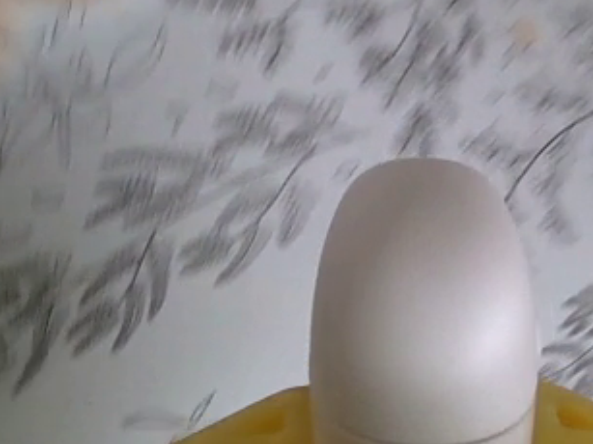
Measured from the camera, the farther of point 356,257 and point 284,151 is point 284,151.
Measured from the camera, the farther of point 356,58 and point 302,400 is point 356,58.
Relative to the camera, point 111,296 sits at a depth of 0.161 m.
The picture puts point 87,149 at a depth of 0.167 m.
